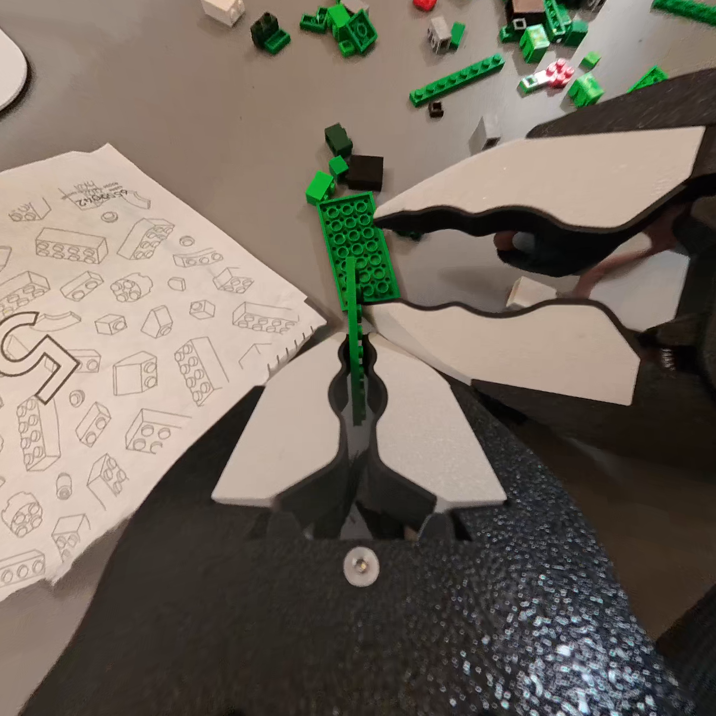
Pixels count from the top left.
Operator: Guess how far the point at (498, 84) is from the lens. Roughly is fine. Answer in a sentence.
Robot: The z-distance from the camera to the point at (498, 84) is 19 centimeters.
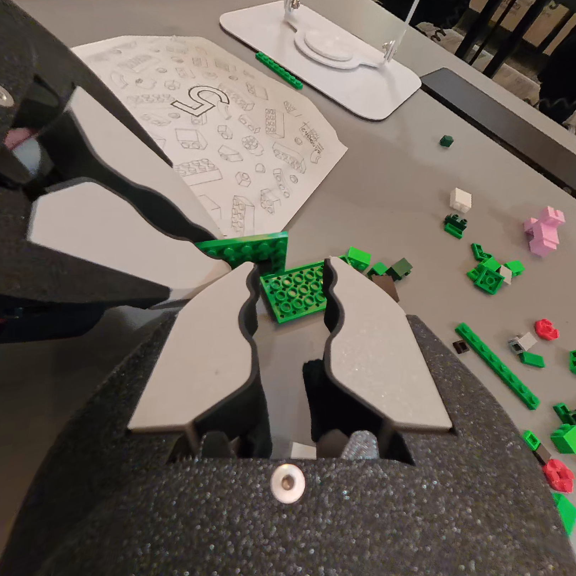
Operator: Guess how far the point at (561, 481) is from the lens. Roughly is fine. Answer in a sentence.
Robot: The z-distance from the camera to the point at (561, 481) is 16 centimeters.
